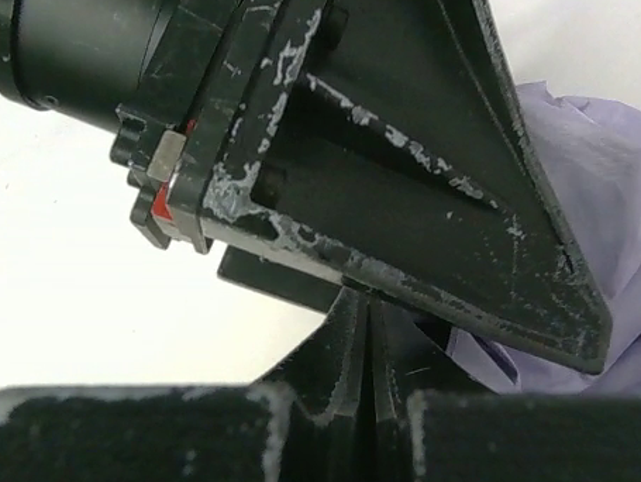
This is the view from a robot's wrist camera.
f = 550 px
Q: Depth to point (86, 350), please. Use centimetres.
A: About 26.9 centimetres.
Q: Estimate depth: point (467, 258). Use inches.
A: About 4.4 inches.
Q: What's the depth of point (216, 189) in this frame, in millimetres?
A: About 90 millimetres.
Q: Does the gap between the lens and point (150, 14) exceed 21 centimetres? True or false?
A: False.
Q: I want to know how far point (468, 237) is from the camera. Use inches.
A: About 4.4 inches.
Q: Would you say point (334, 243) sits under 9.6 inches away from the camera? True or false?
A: True.
